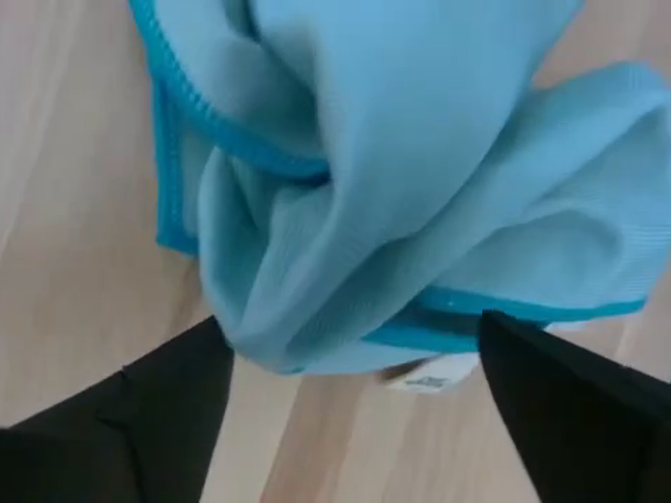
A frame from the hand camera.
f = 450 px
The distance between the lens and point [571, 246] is 0.128 m.
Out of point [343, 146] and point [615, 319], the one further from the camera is point [615, 319].
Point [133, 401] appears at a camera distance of 0.062 m.
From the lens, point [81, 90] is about 0.121 m away.
